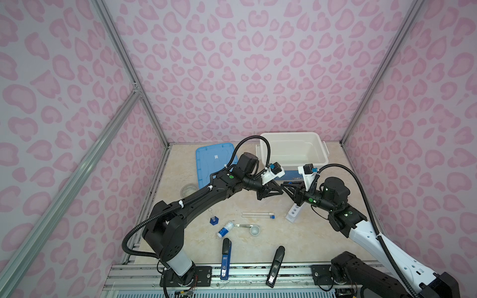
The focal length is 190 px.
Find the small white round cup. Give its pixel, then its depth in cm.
(255, 230), 85.6 cm
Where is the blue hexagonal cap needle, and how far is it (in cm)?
(213, 220), 89.2 cm
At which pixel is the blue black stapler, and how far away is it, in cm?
(226, 251), 76.6 cm
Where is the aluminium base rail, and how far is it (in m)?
(298, 277), 0.749 m
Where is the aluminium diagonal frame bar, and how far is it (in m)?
(135, 96), 0.891 m
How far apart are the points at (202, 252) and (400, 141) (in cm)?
100.6
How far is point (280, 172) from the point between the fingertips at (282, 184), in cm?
9.0
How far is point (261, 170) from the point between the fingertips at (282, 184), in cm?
13.6
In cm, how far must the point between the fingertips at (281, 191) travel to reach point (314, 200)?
13.6
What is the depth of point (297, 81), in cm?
96.3
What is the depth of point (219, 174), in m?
0.612
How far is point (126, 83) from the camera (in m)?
0.881
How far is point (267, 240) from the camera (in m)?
0.839
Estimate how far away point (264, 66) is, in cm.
90.4
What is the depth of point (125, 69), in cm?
85.8
